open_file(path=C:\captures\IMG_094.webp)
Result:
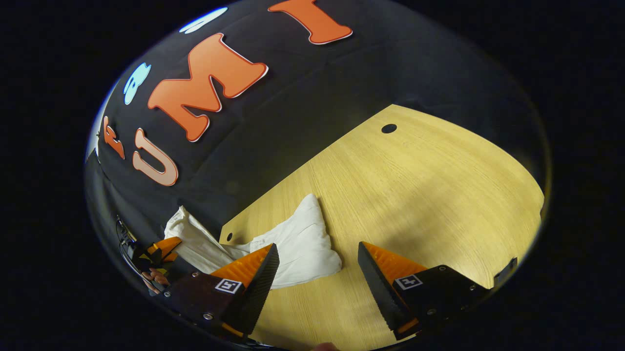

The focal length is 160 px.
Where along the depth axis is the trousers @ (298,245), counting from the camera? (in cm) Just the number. 28.8
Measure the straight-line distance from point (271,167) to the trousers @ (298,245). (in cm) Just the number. 39.0
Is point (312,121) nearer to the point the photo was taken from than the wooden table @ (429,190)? Nope.
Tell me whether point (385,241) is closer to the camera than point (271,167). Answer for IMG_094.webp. Yep.
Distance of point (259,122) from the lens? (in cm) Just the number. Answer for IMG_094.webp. 45.1
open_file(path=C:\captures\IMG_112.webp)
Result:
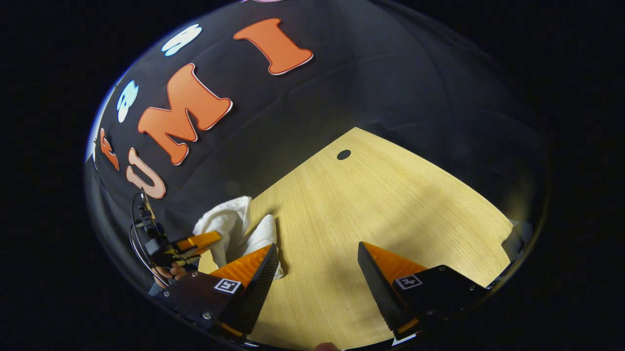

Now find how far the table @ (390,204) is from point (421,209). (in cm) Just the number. 6.9
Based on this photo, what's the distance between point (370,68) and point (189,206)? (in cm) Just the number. 107.5
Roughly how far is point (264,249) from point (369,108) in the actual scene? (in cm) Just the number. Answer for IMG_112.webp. 64.7
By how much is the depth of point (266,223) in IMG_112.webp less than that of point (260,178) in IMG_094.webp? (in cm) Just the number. 18.8
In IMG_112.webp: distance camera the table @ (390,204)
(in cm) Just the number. 29.8
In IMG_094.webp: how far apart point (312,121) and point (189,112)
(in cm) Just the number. 43.0
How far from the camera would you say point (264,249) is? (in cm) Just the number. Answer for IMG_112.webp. 12.9
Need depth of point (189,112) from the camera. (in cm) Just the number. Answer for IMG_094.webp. 33.9
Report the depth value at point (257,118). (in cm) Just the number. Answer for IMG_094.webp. 43.9
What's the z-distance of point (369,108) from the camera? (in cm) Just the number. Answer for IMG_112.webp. 55.0
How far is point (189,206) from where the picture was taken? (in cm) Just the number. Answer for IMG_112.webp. 60.8
